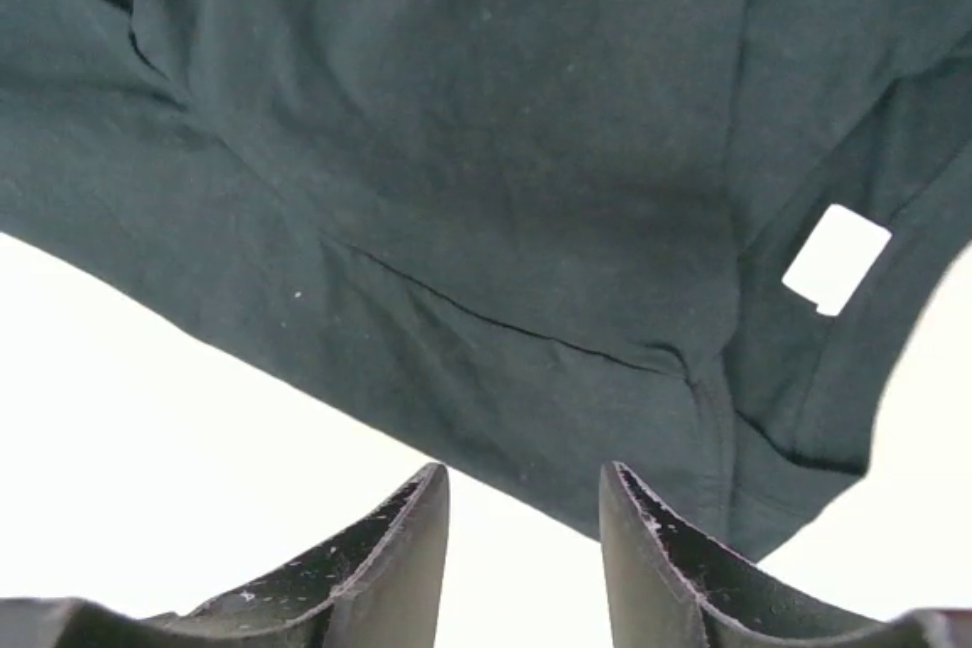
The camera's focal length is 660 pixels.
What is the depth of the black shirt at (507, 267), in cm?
25.5
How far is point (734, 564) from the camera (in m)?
0.090
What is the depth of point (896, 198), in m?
0.217
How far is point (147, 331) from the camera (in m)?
0.281
